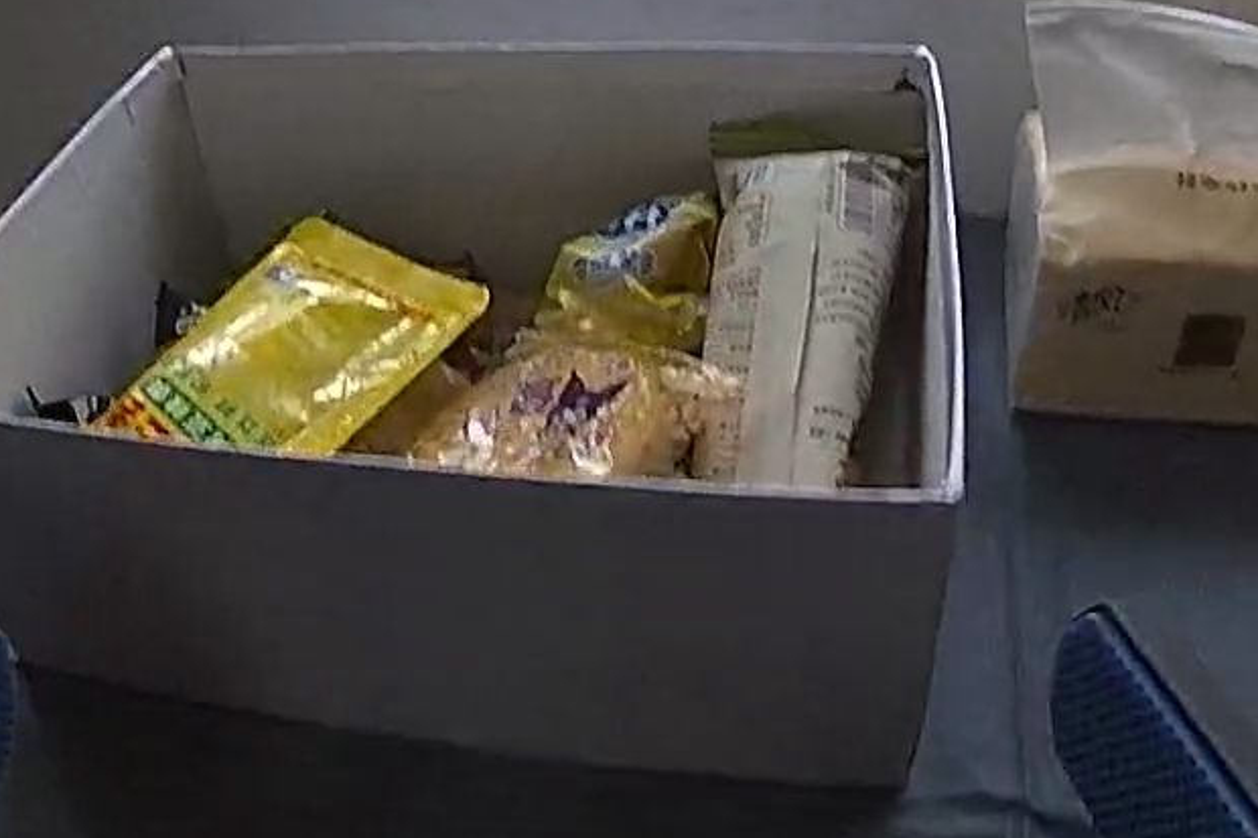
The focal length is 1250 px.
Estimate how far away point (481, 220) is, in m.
0.476
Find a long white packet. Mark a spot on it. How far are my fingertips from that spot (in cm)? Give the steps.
Where the fingertips would meet: pixel (532, 600), depth ~ 12.9 cm
Long white packet: pixel (808, 248), depth ~ 36.8 cm
Forward = object depth - fingertip depth = 36.8 - 12.9 = 23.9 cm
Right of the fingertips ~ 8.5 cm
Down from the fingertips ~ -3.9 cm
Straight-line distance = sqrt(forward**2 + right**2 + down**2) = sqrt(23.9**2 + 8.5**2 + (-3.9)**2) = 25.7 cm
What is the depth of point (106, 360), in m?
0.434
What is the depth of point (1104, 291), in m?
0.379
